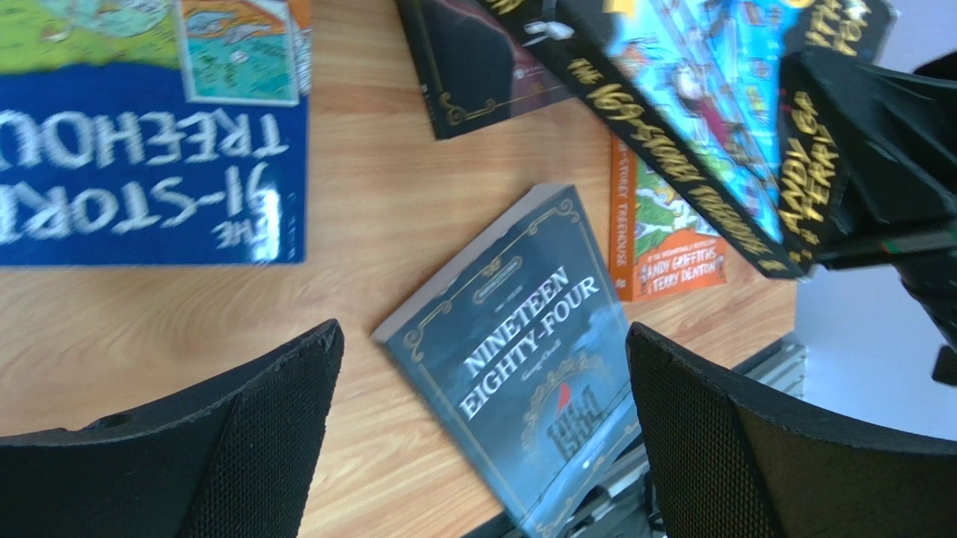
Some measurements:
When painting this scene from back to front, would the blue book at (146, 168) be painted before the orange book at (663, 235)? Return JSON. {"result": "no"}
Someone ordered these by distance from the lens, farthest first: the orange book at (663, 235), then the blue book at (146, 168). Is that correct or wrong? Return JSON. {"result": "correct"}
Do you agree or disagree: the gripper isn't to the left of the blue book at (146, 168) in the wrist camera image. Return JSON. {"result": "agree"}
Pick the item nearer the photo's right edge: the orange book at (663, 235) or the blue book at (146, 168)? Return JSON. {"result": "the orange book"}
